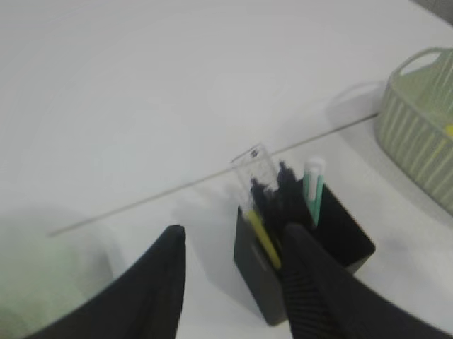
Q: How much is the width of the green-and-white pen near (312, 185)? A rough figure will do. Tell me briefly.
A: Probably around 15mm.
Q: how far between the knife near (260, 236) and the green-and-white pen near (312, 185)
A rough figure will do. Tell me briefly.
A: Roughly 56mm in a straight line.
